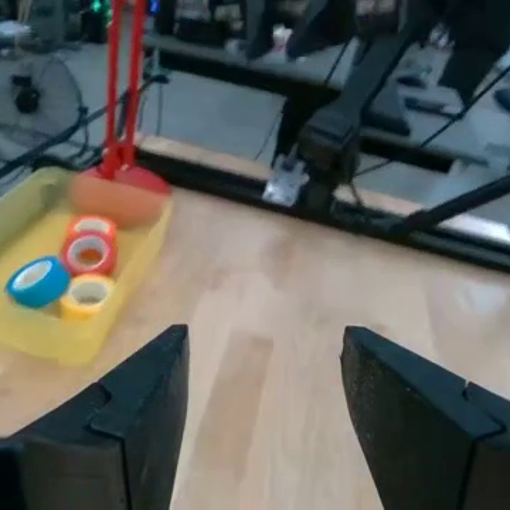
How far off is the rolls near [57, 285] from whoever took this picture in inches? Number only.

18.6

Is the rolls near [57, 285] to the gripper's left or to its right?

left

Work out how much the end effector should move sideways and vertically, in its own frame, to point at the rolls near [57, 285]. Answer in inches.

left: 7.1 / down: 5.2

